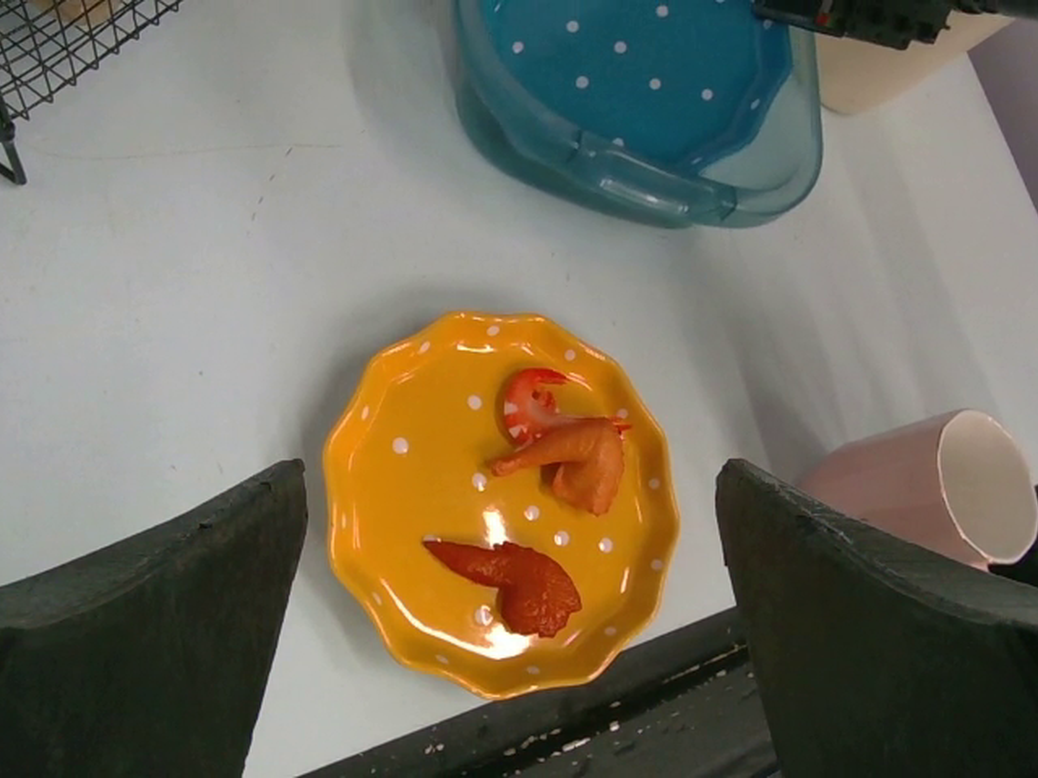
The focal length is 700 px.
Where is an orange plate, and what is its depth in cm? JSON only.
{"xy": [414, 490], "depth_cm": 35.0}
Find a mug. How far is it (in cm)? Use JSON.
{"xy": [930, 478], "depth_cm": 36.7}
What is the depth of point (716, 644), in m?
0.415
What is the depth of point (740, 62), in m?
0.444
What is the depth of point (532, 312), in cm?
41.8
